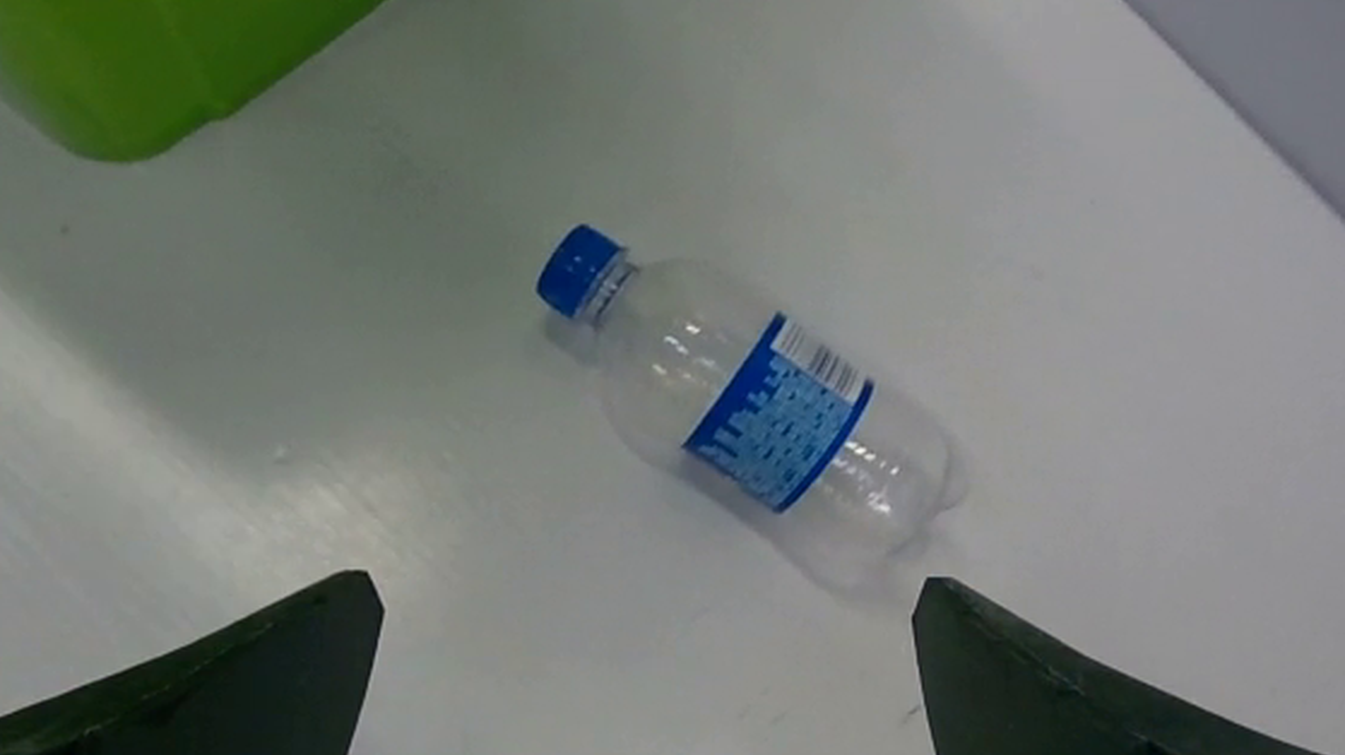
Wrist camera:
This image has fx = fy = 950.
Input: So how far away from us is the blue-and-white label at (792,400) in this picture? Answer in inches. No need to be exact.
Output: 12 inches
